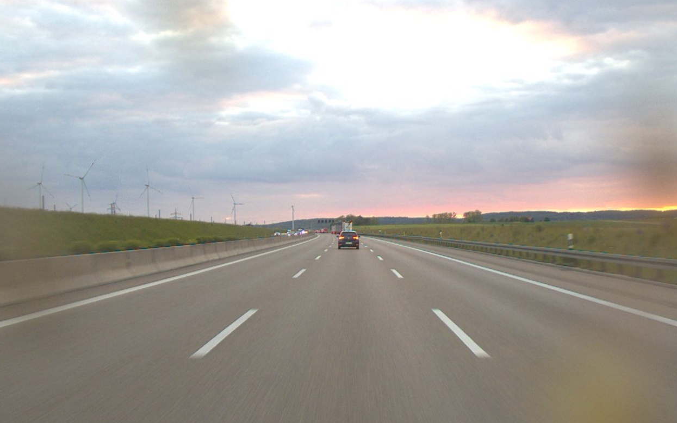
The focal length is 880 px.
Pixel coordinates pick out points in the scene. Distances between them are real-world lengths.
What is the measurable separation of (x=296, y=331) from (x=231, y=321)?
73.3 inches

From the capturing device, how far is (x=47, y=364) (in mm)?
9923

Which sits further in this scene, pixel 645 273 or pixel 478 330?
pixel 645 273

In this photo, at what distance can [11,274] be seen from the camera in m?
17.8

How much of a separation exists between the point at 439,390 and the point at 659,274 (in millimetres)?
19898

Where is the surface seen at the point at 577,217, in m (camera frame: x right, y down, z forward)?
(14.14, 0.32, 51.30)

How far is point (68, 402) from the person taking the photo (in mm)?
7686

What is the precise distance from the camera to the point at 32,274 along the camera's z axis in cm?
1888

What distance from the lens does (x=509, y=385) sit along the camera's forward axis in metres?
8.45

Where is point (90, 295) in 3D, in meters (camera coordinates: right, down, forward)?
(-5.54, 1.79, 19.88)

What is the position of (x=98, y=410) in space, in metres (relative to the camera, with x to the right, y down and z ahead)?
(-2.00, 1.59, 7.39)

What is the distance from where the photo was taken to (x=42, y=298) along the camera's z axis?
60.9ft

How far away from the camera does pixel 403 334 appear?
12553 mm

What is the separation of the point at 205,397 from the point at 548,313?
9.10 metres

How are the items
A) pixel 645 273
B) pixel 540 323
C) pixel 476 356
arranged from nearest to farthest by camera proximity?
pixel 476 356, pixel 540 323, pixel 645 273

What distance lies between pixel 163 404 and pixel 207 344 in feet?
12.6

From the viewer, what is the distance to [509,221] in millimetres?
69203

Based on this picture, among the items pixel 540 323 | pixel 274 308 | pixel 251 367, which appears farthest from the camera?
pixel 274 308

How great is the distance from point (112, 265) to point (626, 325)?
15.7 m

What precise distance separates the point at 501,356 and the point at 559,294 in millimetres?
10521

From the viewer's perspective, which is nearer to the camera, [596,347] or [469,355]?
[469,355]

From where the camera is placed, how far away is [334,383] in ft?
28.4

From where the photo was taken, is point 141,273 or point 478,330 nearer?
point 478,330
